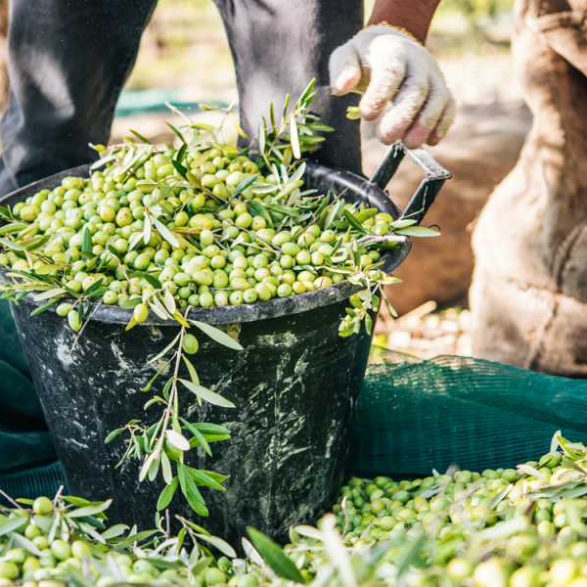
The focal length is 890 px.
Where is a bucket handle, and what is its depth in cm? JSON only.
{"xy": [426, 185], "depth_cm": 88.0}
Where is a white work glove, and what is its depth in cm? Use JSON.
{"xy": [394, 85], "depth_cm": 84.3}
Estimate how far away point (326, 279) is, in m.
0.824
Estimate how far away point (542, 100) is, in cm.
122.3
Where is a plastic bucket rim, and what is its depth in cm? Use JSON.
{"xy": [242, 308], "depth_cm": 78.1}
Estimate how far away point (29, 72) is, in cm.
116.1
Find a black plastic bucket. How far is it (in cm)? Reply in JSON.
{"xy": [258, 378], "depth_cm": 84.5}
